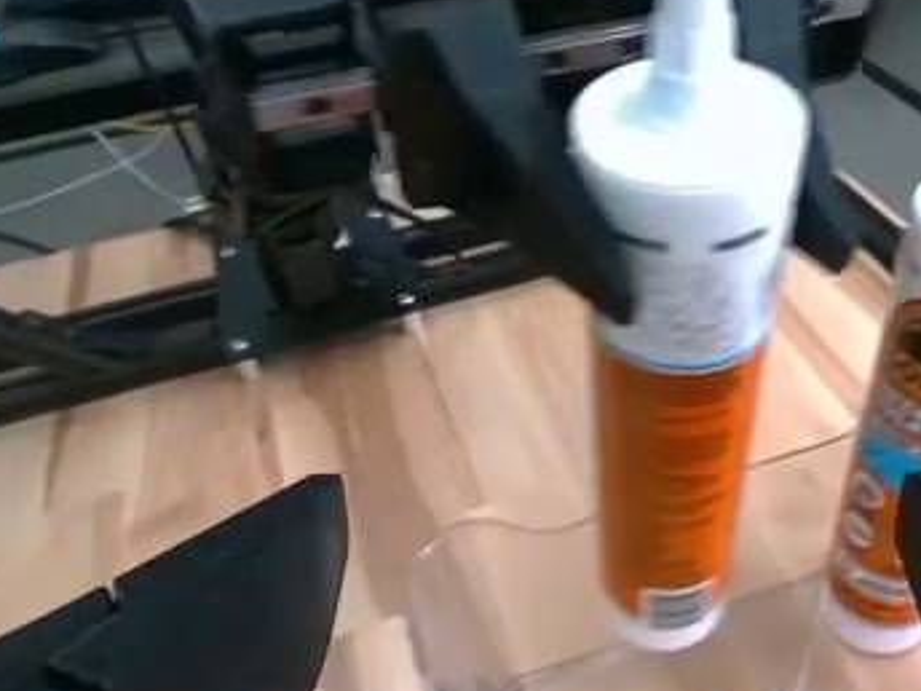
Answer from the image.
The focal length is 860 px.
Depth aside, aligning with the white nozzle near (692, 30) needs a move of 0.02 m to the right and 0.06 m up.
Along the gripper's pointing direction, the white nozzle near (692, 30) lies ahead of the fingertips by 0.08 m.
